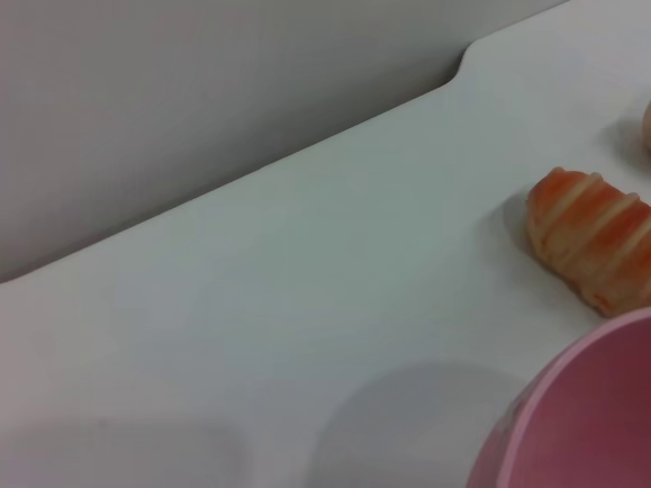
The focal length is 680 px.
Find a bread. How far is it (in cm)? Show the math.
Location: (591, 232)
Edges: (591, 174), (591, 304)
Apparent size = 304 - 174 = 130 px
Real size ~ 6.7 cm
Distance = focal length * real size / apparent size = 680 * 6.7 / 130 = 35.0 cm
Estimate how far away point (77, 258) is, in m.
0.34
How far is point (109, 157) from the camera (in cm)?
34.8
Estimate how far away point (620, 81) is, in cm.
48.7
